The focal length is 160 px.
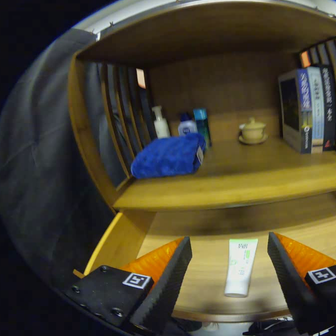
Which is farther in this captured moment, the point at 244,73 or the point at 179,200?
the point at 244,73

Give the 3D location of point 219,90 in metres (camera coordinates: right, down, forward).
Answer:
(0.147, -0.301, 0.471)

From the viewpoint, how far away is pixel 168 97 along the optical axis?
53.6 centimetres

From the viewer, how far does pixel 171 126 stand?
584mm

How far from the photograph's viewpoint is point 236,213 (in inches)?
14.01

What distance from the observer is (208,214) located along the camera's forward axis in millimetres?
390

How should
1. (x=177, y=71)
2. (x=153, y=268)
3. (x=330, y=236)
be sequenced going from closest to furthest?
1. (x=153, y=268)
2. (x=330, y=236)
3. (x=177, y=71)

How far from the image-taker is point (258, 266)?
0.208 meters

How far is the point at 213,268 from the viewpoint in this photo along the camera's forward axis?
0.245 m

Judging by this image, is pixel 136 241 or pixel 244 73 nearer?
pixel 136 241

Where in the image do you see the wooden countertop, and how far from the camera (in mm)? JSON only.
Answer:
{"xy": [243, 179], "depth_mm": 280}

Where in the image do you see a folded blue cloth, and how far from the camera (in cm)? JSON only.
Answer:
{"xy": [169, 157], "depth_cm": 37.3}

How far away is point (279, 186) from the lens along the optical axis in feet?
0.733

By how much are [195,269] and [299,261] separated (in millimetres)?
251

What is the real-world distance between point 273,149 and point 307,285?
0.416 m

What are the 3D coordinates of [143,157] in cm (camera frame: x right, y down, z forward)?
(-6.4, -3.0, 41.4)

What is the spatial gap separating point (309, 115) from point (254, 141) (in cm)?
19.5

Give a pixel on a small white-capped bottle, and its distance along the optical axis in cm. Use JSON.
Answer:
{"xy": [187, 125], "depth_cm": 50.7}

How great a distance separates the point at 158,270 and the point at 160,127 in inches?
20.08

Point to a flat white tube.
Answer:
(239, 268)

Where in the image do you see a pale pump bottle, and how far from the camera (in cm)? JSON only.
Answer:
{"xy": [160, 122], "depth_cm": 53.9}

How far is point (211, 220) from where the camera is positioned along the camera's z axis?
1.200 ft
